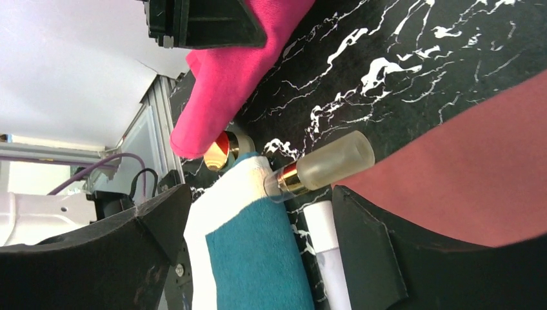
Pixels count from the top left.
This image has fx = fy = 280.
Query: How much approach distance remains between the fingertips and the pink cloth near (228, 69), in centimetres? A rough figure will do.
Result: 16
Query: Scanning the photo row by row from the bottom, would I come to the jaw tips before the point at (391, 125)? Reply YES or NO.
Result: YES
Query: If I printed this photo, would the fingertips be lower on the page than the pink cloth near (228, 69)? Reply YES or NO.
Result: YES
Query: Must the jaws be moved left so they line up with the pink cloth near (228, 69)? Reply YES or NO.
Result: YES
